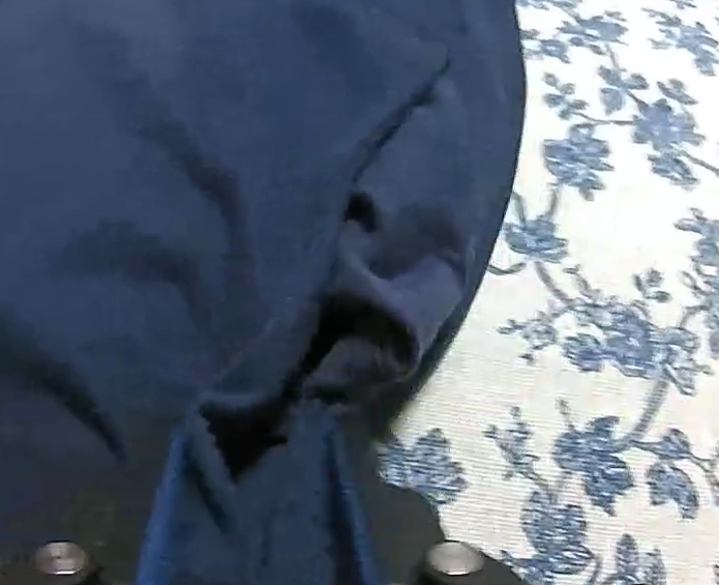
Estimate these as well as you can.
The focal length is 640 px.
[INFO] camera range to pixel (707, 459): 13 cm
[INFO] d_depth(pixel (326, 199), pixel (243, 343)): 2 cm
[INFO] pixel (185, 416) distance from pixel (455, 143): 11 cm
[INFO] pixel (455, 143) distance from viewpoint: 17 cm
